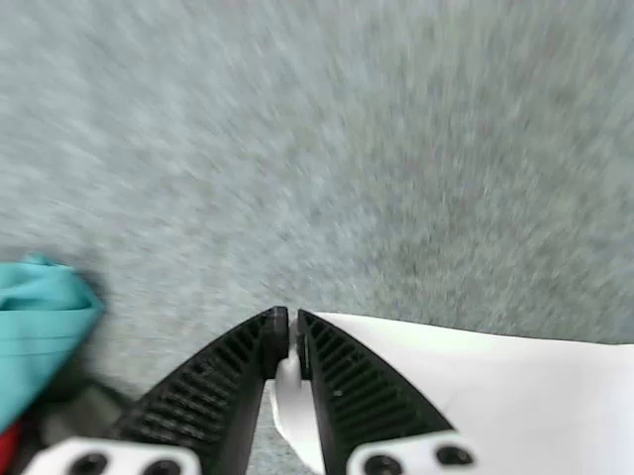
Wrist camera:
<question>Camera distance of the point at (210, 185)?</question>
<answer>Roughly 0.204 m.</answer>
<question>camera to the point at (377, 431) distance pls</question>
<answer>I'd say 0.084 m.</answer>
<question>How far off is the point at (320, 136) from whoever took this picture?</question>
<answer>0.199 m from the camera.</answer>
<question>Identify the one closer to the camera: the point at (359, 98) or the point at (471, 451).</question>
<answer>The closer one is the point at (471, 451).</answer>
